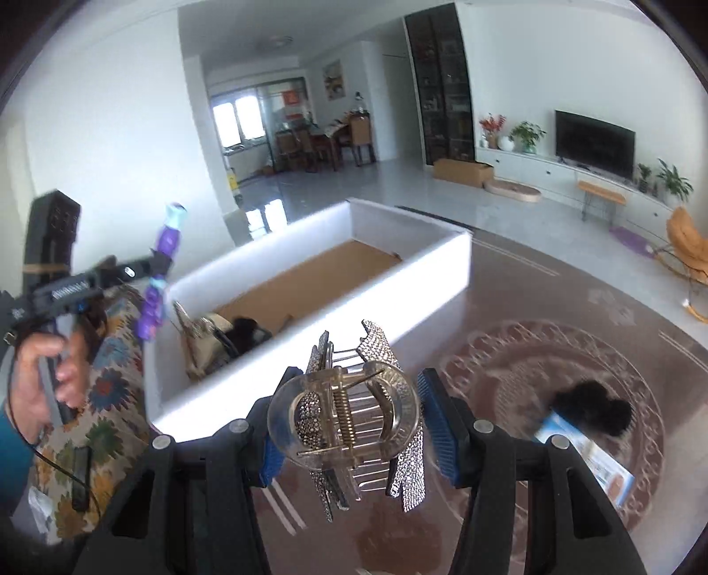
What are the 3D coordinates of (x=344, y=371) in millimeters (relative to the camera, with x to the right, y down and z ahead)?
(-5, 24, 91)

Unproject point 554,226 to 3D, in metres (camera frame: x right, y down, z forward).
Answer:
(1.532, -0.596, 1.665)

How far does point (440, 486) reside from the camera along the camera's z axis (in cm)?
20.3

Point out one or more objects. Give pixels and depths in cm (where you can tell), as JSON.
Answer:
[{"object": "tabletop", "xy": [553, 310], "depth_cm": 34.9}, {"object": "thin black cable", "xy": [53, 465]}, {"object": "teal sleeve", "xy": [7, 440]}]

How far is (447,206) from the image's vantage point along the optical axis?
218.8 centimetres

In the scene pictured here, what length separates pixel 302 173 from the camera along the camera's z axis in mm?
4303

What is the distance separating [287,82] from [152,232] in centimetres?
452.7

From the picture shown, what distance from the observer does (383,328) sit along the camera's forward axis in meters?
0.340

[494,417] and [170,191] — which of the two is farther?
[170,191]

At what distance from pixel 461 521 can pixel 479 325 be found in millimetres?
259

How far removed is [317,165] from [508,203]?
3197 mm

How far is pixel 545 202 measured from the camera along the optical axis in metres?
2.032

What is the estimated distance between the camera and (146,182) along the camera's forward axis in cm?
133.3

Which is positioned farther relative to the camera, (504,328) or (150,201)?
(150,201)

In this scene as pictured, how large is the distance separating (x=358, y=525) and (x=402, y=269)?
0.278 m

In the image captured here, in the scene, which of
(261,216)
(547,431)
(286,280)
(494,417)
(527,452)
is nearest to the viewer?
(527,452)

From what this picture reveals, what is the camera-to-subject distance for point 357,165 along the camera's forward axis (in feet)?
13.345

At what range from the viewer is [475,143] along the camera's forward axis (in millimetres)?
2492
